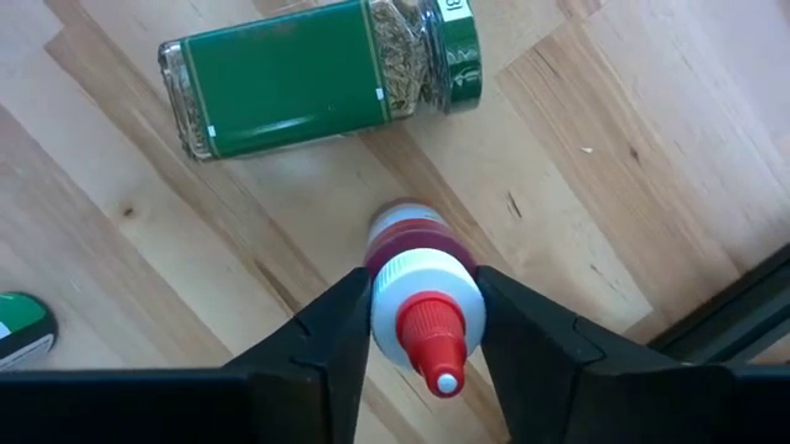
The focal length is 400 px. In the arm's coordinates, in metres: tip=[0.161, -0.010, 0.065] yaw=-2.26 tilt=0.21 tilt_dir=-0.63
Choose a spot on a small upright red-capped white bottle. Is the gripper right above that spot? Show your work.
Small upright red-capped white bottle: at (420, 296)
Going straight down, the gripper lands at: (430, 289)
Gap right in the image: about -0.004 m
Gap up in the image: about 0.005 m
Image right, in the arm's axes = (cos(yaw), sin(yaw)) = (cos(-2.26), sin(-2.26)) = (-0.636, -0.772)
Image up, in the arm's axes = (-sin(yaw), cos(yaw)) = (0.772, -0.636)
Move = gap right * image right + gap up * image up = -0.004 * (-0.636, -0.772) + 0.005 * (0.772, -0.636) = (0.006, 0.000) m
New position = tip + move = (0.161, -0.010) + (0.006, 0.000) = (0.167, -0.010) m
Distance to move = sqrt(0.006^2 + 0.000^2) = 0.006 m
Lined up (within 0.02 m)? 0.006 < 0.02, so yes
